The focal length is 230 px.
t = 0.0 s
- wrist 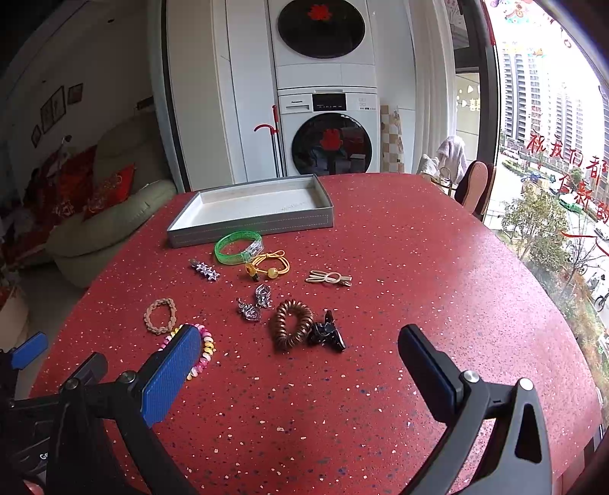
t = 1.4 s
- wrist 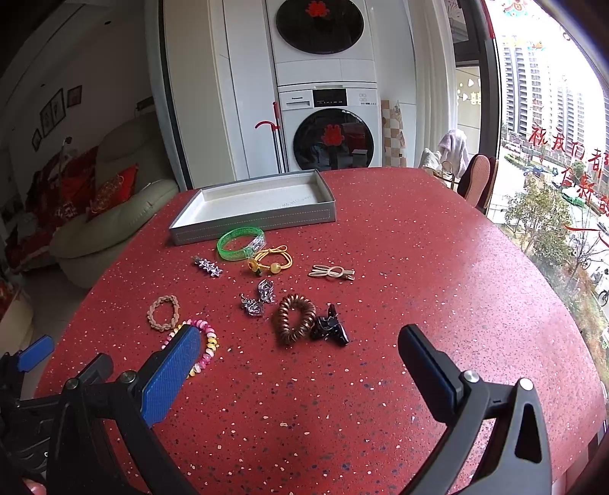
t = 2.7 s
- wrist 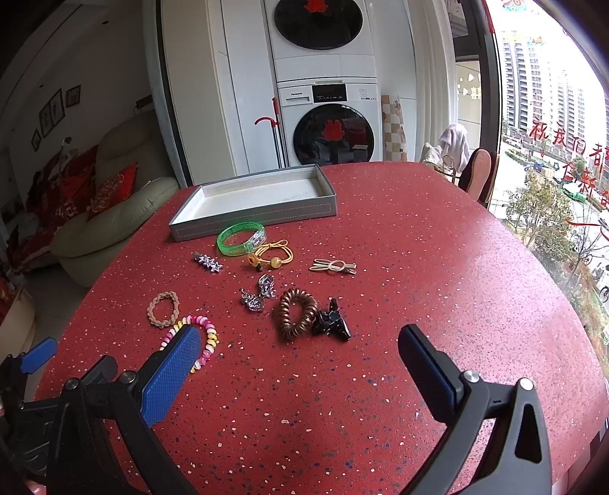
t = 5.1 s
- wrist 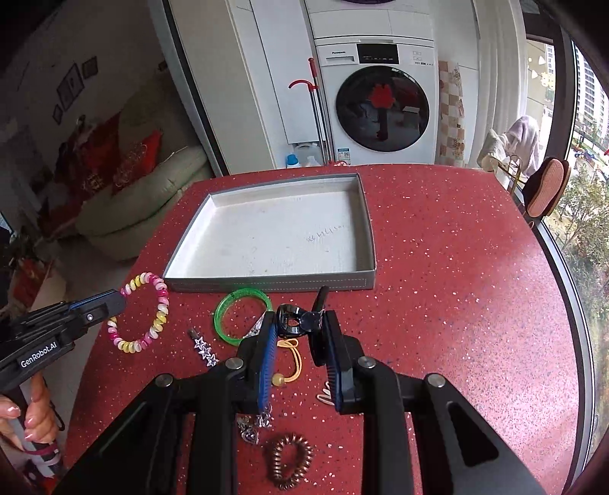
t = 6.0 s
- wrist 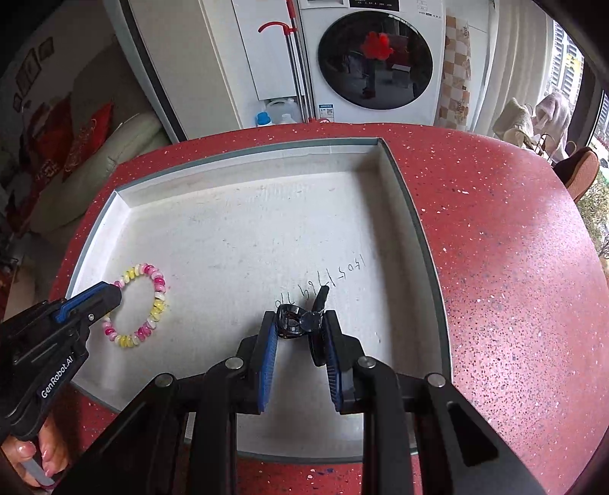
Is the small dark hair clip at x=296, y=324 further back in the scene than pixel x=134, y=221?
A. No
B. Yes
A. No
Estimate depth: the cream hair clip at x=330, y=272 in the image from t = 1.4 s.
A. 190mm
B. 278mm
B. 278mm
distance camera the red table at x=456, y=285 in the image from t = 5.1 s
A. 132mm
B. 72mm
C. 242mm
C. 242mm
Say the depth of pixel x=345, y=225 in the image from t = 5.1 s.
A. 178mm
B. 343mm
B. 343mm
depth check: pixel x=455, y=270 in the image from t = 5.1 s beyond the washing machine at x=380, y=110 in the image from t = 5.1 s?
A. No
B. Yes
A. No
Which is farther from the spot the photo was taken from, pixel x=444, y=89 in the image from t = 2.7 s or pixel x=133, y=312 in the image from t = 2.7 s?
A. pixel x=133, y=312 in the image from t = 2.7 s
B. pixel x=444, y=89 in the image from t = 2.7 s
B. pixel x=444, y=89 in the image from t = 2.7 s
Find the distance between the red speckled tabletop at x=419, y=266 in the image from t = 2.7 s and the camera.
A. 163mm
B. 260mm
B. 260mm
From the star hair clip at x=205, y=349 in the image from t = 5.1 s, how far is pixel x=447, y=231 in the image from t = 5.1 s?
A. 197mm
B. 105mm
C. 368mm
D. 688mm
C. 368mm
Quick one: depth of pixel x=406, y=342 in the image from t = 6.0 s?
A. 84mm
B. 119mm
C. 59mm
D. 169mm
B. 119mm
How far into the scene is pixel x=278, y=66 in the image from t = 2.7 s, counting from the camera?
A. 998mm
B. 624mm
A. 998mm
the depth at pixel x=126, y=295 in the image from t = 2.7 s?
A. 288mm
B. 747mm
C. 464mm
A. 288mm
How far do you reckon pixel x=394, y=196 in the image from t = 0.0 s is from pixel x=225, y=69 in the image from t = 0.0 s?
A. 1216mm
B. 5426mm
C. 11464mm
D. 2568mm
A. 1216mm
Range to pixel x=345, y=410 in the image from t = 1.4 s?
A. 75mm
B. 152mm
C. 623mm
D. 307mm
B. 152mm
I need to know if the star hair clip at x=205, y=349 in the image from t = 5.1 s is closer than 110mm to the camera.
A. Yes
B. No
B. No
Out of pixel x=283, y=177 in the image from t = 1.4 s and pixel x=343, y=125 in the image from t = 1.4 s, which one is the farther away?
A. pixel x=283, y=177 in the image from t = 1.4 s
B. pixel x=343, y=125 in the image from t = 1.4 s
B. pixel x=343, y=125 in the image from t = 1.4 s
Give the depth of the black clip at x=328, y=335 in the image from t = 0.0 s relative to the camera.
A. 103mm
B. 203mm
B. 203mm
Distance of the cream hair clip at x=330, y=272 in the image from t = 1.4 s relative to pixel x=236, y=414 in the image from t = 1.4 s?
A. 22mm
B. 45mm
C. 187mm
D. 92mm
C. 187mm
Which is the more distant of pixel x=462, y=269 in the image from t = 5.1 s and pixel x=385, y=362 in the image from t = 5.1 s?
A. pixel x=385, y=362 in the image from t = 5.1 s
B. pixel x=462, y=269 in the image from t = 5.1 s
B. pixel x=462, y=269 in the image from t = 5.1 s
